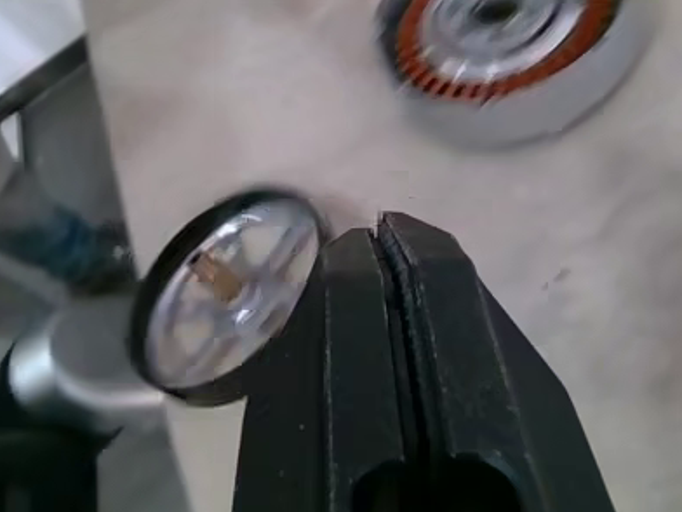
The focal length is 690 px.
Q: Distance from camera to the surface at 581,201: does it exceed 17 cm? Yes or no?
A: Yes
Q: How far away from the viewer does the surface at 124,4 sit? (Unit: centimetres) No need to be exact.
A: Approximately 42 cm
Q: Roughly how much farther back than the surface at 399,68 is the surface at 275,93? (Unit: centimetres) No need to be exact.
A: Approximately 6 cm
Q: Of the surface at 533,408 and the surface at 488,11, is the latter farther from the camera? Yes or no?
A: Yes
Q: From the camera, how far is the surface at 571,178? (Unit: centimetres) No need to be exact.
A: Approximately 23 cm
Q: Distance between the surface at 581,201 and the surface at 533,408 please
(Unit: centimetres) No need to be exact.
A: Approximately 18 cm
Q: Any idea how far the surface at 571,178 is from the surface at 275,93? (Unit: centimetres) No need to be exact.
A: Approximately 15 cm
